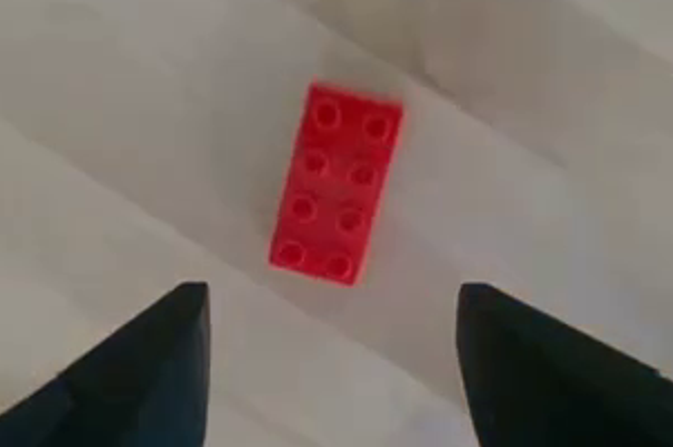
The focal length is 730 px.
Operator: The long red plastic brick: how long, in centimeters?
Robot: About 6.5 cm
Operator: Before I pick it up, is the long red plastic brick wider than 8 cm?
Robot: No
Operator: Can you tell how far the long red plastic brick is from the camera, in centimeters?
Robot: About 24.9 cm
